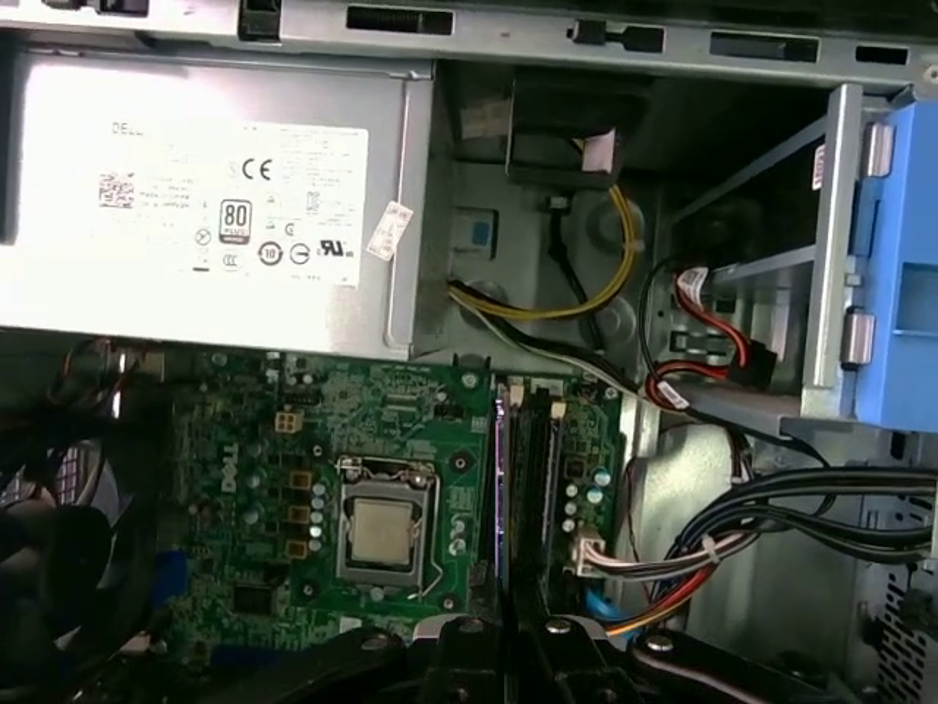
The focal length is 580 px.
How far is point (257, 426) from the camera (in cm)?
30.5
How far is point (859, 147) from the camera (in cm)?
14.9
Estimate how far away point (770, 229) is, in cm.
19.3
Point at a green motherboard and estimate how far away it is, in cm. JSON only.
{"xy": [330, 477], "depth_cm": 30.4}
